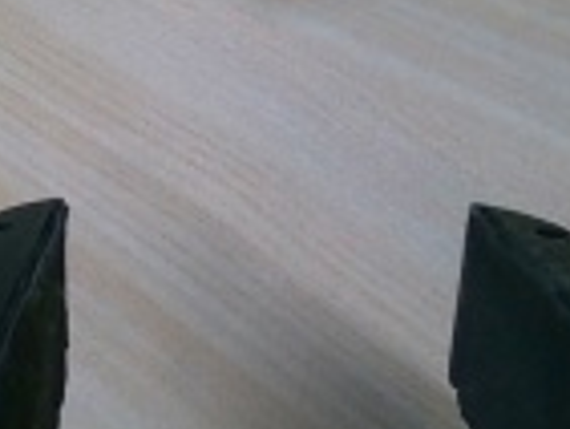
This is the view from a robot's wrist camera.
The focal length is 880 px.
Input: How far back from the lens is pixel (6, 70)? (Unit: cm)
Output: 16.4
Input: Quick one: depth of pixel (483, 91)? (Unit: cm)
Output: 14.9
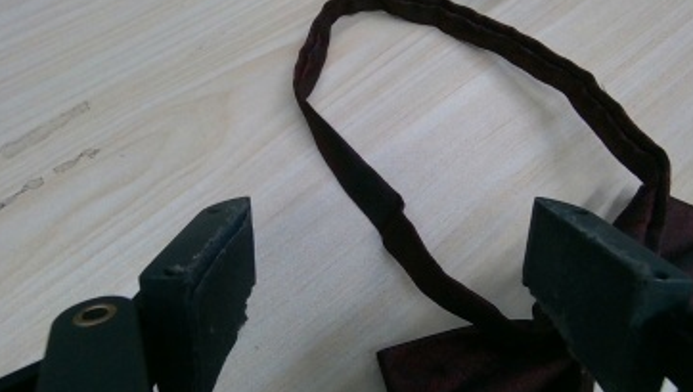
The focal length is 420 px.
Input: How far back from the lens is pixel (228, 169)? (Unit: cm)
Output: 16.4
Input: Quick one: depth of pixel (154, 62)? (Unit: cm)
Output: 19.4
